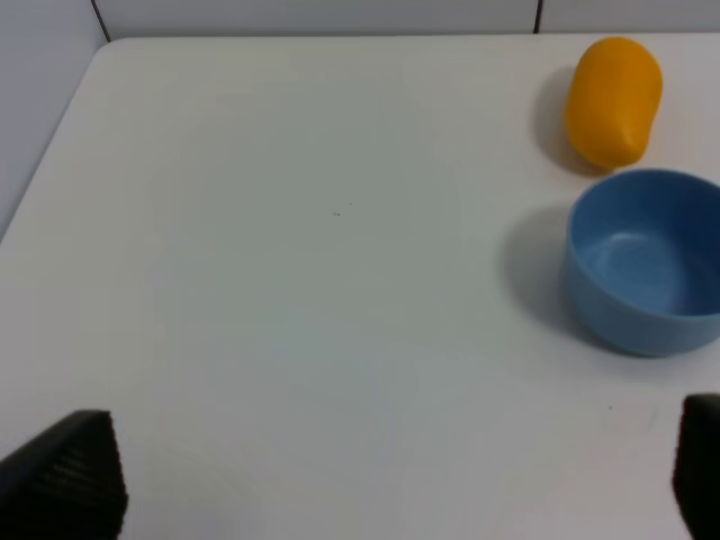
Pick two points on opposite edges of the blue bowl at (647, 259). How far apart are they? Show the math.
True size ≈ 11.6 cm
Edges: (641, 169), (641, 354)
Size in pixels = 354 - 169 = 185 px
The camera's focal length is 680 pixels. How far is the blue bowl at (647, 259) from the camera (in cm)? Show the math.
Depth = focal length · true size / size in pixels = 680 · 11.6 / 185 = 42.6 cm
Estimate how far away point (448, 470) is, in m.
0.376
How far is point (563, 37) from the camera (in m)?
0.616
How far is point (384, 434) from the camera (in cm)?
39.0
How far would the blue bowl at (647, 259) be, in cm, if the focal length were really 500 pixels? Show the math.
Depth = focal length · true size / size in pixels = 500 · 11.6 / 185 = 31.4 cm
